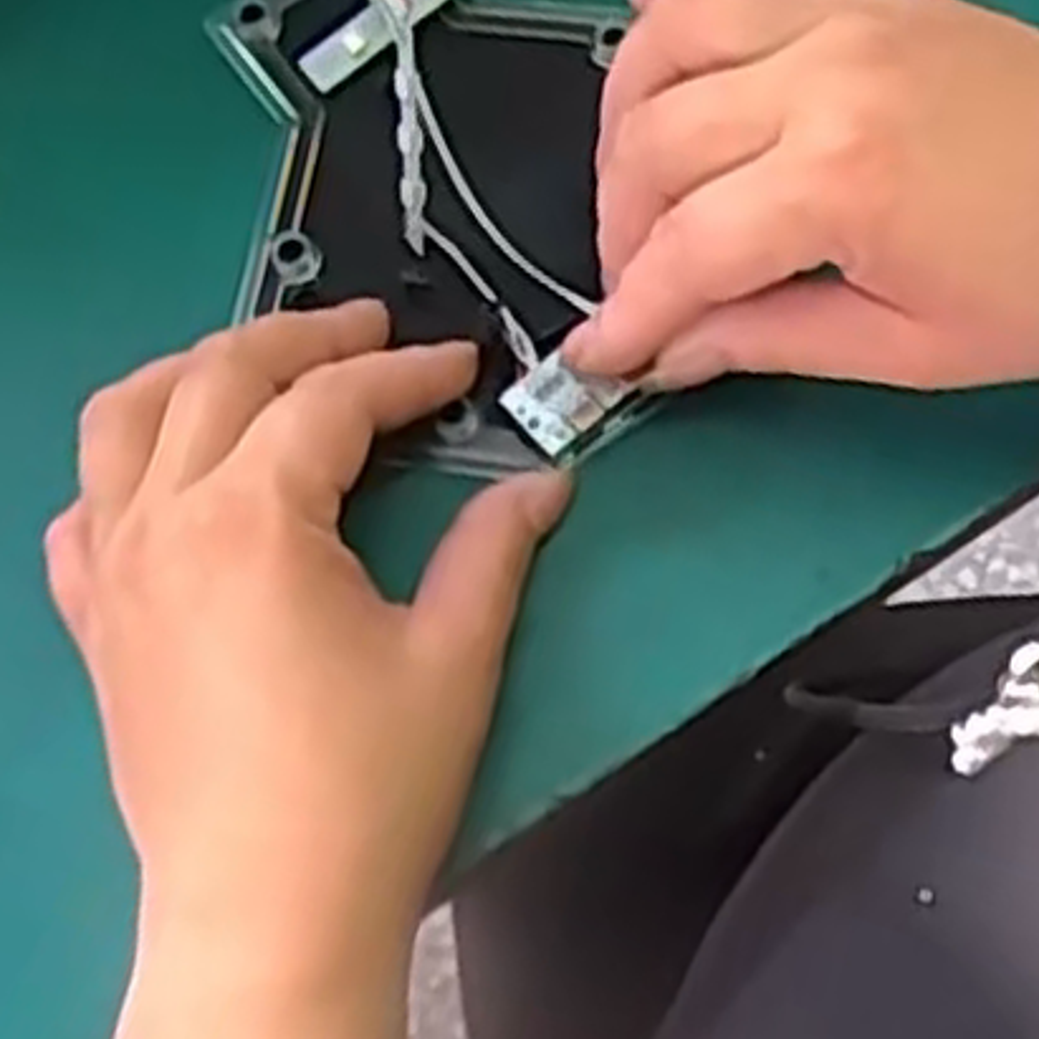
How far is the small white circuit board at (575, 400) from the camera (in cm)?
37.8
